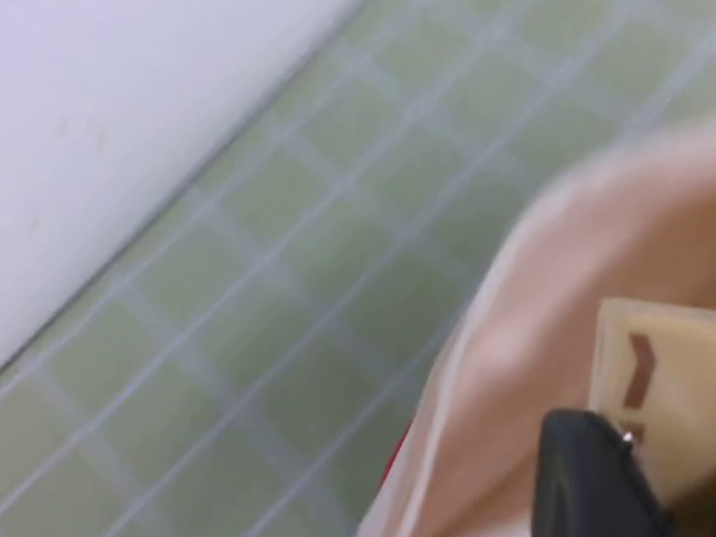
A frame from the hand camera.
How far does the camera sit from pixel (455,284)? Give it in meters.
0.385
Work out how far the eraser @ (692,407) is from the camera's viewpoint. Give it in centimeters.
10.7
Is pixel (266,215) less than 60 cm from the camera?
yes
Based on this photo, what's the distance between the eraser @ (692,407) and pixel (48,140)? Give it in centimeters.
31.3
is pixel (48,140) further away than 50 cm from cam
no
